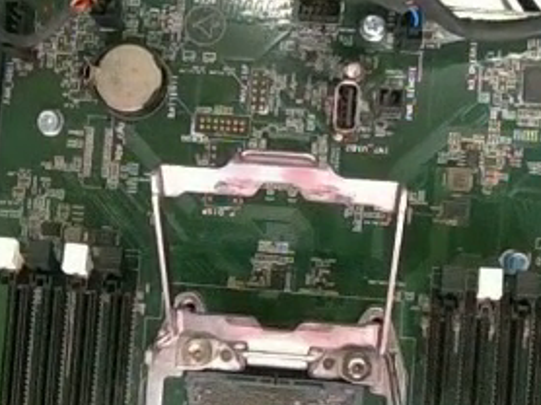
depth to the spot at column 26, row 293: 229mm.
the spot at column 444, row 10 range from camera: 207mm.
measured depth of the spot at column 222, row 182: 230mm.
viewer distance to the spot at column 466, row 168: 226mm.
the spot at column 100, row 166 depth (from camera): 235mm.
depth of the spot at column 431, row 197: 227mm.
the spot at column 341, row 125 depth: 222mm.
